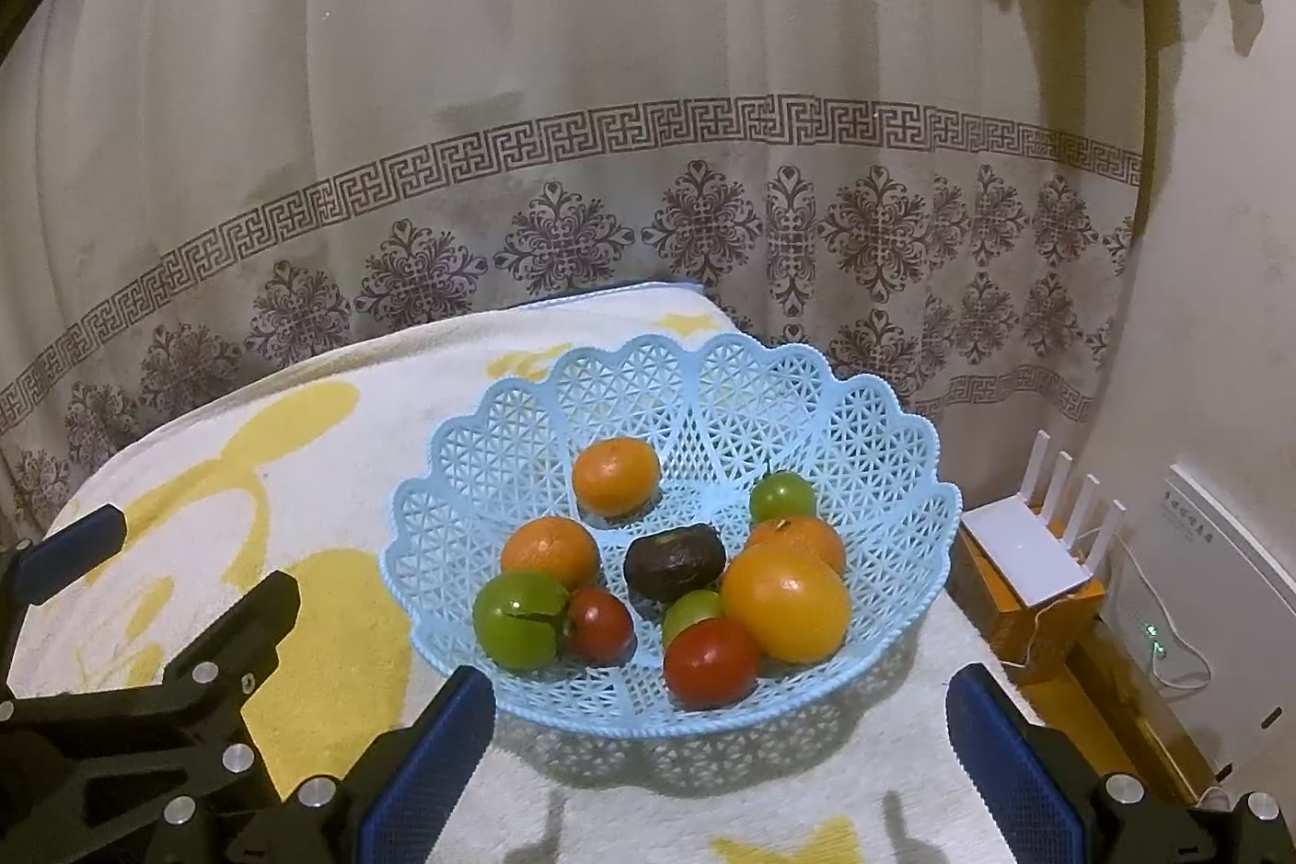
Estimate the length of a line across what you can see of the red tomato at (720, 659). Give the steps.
Physical size ≈ 2.9 cm
Edges: (668, 686), (754, 643)
Size in pixels = √((754 − 668)² + (686 − 643)²) = 96 px
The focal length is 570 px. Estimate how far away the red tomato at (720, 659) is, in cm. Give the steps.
Distance = focal length × physical size / size in pixels = 570 × 2.9 / 96 = 17.2 cm
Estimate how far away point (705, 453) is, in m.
0.287
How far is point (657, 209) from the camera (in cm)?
52.5
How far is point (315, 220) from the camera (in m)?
0.408
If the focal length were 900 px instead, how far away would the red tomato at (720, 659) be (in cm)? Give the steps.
Distance = focal length × physical size / size in pixels = 900 × 2.9 / 96 = 27.2 cm
